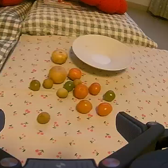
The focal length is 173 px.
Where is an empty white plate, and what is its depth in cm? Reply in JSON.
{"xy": [121, 55], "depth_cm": 59.1}
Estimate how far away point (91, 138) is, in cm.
36.3
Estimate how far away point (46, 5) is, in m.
0.79
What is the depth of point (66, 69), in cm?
55.0
